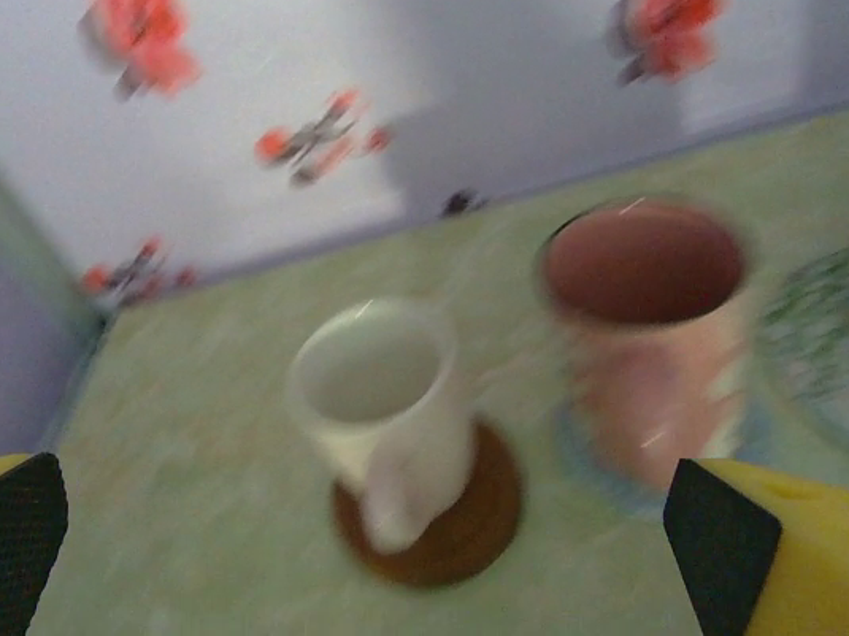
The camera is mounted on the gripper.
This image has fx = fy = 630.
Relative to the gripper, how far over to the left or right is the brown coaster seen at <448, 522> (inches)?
1.8 in right
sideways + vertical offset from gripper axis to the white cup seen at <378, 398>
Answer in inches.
0.3 in right and 6.2 in down
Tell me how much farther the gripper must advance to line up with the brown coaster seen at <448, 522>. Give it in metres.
0.150 m
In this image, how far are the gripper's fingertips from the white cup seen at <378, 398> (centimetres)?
24.2 cm
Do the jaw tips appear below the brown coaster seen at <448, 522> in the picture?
no
